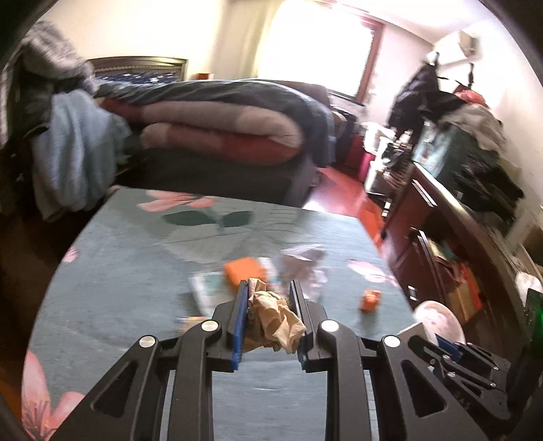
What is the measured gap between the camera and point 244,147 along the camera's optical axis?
0.535 metres

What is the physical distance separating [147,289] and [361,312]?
0.980ft

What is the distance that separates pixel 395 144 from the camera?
5.085 ft

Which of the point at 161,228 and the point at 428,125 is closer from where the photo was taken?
the point at 161,228

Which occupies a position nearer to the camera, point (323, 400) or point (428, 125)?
point (323, 400)

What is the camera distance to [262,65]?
2364 mm

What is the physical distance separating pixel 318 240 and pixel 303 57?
310.0 cm

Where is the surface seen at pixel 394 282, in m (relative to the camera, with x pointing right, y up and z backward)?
(0.240, -0.093, -0.334)

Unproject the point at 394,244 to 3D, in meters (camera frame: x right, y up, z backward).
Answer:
(0.824, -0.075, -1.176)

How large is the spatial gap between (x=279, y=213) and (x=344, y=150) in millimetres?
2564

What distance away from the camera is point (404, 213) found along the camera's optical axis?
1.142 metres

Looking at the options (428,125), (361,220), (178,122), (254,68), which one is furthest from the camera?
(254,68)

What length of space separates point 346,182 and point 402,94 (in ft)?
3.962

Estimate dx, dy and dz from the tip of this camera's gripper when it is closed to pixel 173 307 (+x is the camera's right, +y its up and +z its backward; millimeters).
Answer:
(-112, -54, -89)

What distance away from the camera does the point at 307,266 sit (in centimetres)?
27.4

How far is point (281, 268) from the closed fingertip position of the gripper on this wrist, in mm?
182

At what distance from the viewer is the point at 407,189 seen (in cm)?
118.5

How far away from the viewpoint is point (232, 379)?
0.171 m

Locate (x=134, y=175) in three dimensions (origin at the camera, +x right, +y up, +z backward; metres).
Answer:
(-0.505, 0.218, -0.647)

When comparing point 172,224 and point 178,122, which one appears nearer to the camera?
point 172,224

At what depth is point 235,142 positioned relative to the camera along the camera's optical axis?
540 mm

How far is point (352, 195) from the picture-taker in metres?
1.957

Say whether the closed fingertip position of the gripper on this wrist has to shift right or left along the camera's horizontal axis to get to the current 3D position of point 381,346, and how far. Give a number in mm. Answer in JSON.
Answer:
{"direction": "right", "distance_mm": 42}

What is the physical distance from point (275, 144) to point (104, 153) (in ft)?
1.681

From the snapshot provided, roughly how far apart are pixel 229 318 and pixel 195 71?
3477 millimetres

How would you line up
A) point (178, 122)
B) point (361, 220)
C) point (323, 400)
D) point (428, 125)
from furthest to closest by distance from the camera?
1. point (361, 220)
2. point (428, 125)
3. point (178, 122)
4. point (323, 400)

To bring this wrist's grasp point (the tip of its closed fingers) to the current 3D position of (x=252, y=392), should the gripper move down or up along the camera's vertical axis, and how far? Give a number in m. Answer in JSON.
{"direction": "down", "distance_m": 0.125}
